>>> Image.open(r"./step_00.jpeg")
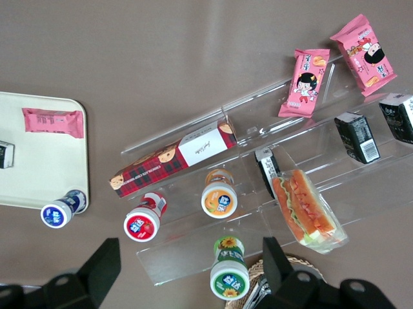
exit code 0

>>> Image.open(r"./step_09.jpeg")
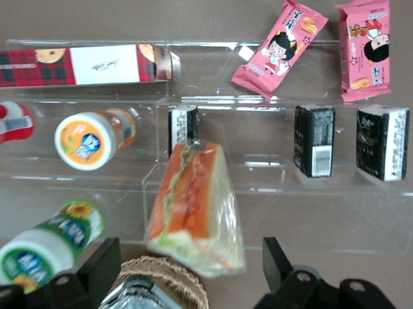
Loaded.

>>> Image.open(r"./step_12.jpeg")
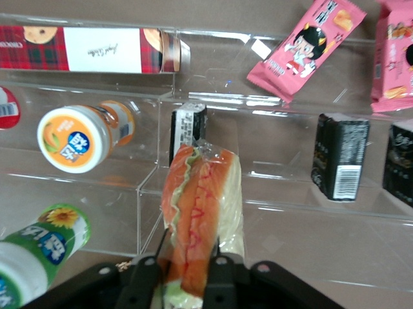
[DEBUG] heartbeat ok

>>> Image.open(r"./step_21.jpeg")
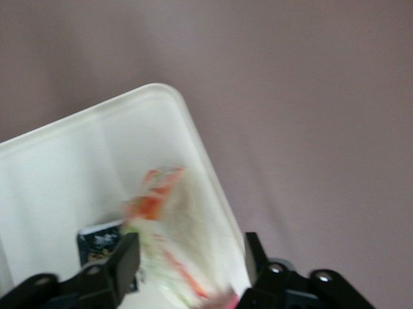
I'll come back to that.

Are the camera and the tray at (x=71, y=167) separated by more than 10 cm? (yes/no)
yes
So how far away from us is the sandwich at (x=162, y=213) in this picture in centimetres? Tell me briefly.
That's 25.5 cm.
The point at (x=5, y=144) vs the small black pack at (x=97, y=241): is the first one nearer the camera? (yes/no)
no
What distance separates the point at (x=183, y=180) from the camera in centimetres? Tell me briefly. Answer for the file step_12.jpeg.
Close to 15.2 cm.
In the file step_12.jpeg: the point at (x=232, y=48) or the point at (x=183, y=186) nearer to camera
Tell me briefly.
The closer one is the point at (x=183, y=186).
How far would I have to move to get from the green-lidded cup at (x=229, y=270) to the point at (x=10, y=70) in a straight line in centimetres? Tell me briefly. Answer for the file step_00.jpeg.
About 58.2 cm apart.
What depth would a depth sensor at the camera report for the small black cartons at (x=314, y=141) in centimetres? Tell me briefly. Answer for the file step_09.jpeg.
That's 25.3 cm.
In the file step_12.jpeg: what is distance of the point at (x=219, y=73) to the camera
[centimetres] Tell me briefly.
Somewhere near 33.6 cm.
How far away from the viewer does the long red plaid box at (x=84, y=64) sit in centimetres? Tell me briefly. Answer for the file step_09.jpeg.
I'd say 27.4 cm.
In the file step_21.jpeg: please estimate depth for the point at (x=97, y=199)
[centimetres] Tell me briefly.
The depth is 28.1 cm.
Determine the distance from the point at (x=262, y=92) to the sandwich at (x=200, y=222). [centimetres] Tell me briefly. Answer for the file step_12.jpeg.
Straight line: 24.8 cm.
